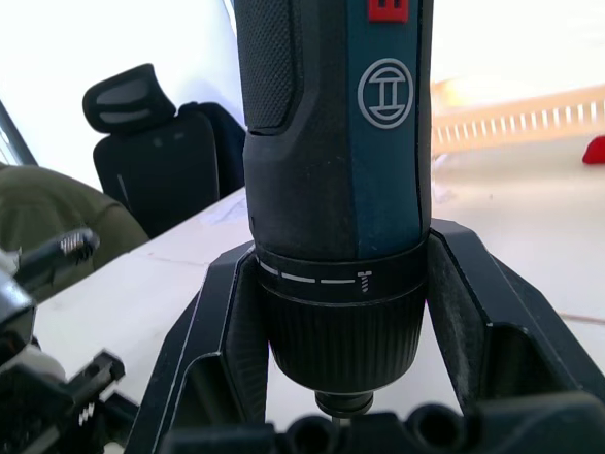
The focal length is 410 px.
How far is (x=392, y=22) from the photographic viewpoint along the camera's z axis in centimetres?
6.5

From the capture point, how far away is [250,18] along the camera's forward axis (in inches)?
2.67

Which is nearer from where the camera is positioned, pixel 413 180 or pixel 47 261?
pixel 413 180

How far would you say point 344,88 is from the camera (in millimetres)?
66

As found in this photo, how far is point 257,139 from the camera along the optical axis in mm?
75

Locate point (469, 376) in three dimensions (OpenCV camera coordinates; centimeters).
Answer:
(2.8, 2.5, 6.7)

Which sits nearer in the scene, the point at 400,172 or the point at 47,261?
the point at 400,172

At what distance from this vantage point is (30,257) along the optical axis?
0.139 metres

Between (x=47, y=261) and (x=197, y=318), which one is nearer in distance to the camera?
(x=197, y=318)

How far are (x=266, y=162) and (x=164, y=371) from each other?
0.038m

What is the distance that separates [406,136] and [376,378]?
0.163 ft

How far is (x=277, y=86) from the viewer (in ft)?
0.226

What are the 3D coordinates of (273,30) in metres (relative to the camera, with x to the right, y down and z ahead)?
(-0.005, -0.032, 0.066)

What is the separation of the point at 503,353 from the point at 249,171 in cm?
5.3

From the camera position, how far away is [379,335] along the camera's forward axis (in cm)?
8.0

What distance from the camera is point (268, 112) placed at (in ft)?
0.235

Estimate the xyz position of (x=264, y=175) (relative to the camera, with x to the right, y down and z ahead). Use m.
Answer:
(-0.007, -0.009, 0.075)

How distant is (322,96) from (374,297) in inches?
1.48

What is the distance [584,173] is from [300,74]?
1.403 feet

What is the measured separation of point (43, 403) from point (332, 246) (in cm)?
13.7

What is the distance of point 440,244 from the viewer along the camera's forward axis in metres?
0.078
